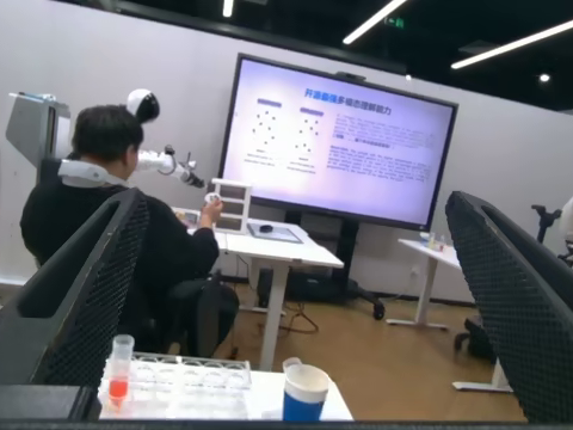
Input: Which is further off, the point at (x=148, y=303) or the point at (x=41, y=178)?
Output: the point at (x=41, y=178)
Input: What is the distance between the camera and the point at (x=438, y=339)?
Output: approx. 10.1 feet
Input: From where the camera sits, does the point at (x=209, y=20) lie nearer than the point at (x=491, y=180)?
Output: nope
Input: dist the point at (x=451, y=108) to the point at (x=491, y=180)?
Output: approx. 3.1 feet
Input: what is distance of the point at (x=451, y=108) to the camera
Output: approx. 11.0 feet
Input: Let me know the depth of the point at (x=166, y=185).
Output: approx. 11.2 feet
